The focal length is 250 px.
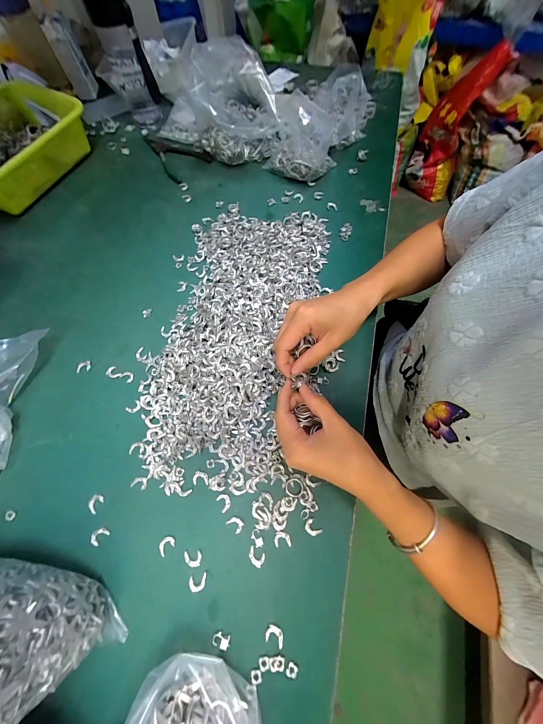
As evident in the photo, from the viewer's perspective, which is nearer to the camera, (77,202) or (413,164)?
(77,202)

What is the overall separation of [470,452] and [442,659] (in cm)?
109.9

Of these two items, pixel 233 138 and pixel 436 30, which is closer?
pixel 233 138

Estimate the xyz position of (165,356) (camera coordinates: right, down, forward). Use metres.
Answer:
(-0.150, -0.008, 0.348)

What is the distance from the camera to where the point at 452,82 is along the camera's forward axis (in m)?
1.18

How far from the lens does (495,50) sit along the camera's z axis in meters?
0.95

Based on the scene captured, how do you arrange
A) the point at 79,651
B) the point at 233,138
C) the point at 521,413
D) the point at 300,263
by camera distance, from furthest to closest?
1. the point at 233,138
2. the point at 300,263
3. the point at 79,651
4. the point at 521,413

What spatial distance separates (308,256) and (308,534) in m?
0.39

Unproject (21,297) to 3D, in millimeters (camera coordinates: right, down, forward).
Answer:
(-408, -105, 401)

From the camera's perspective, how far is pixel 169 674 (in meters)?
0.20

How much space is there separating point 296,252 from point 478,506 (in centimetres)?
39.3

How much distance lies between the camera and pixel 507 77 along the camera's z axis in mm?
1057

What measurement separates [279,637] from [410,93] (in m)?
1.78

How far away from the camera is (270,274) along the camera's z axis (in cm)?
37.7

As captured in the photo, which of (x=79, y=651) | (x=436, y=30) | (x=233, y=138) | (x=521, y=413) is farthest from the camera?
(x=436, y=30)

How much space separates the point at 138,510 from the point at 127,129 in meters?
0.74

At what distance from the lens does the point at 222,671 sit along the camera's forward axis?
0.21 m

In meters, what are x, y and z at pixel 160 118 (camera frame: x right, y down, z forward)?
(-0.261, -0.573, 0.580)

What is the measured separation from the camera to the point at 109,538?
278mm

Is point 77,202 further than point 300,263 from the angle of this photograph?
Yes

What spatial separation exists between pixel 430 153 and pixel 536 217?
5.131ft

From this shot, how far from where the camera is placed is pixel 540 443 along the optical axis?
0.540ft

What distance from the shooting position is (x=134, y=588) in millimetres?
264
